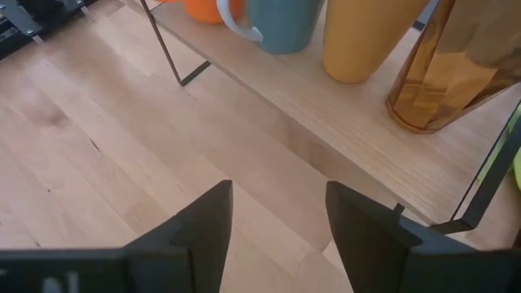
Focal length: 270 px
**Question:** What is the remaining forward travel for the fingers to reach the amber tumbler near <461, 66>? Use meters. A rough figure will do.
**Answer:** 0.09

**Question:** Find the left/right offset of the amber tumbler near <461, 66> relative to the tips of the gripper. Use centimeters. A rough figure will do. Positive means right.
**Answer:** 13

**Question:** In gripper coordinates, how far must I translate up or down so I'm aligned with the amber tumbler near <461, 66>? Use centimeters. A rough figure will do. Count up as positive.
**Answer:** 4

